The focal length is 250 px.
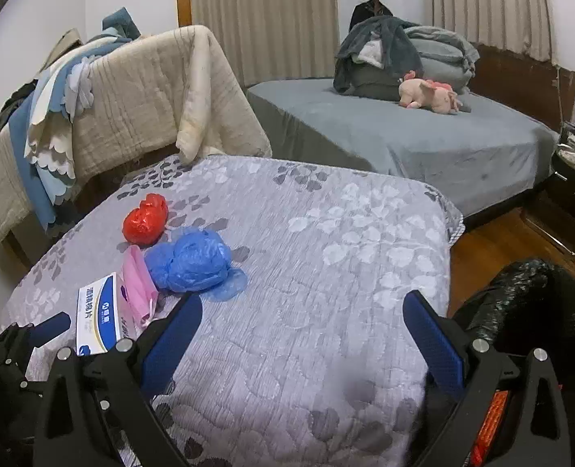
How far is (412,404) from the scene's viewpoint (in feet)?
0.39

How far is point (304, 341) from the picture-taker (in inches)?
6.88

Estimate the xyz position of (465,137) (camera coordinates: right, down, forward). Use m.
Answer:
(0.598, -0.321, 0.633)

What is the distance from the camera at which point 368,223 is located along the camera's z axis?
268 mm

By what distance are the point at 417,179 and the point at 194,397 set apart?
679 millimetres

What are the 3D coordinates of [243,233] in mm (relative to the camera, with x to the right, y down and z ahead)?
(-50, 0, 282)

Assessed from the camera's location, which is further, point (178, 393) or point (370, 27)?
point (370, 27)

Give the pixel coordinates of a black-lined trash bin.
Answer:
(545, 317)

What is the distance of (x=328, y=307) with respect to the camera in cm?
19.5

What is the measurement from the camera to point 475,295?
0.17 metres

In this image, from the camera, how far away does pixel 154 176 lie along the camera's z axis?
439 mm

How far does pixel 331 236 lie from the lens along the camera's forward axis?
0.26 metres

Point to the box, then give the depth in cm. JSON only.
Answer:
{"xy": [99, 317], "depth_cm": 16.3}

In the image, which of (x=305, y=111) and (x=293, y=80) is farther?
(x=293, y=80)

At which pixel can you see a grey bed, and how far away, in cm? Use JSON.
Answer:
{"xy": [403, 135], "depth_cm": 59.6}

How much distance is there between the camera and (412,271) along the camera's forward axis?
0.20m

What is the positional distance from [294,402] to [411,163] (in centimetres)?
61.1

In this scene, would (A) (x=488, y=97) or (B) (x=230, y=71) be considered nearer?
(B) (x=230, y=71)

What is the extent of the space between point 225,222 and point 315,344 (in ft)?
0.62

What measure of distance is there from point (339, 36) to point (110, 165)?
2587mm
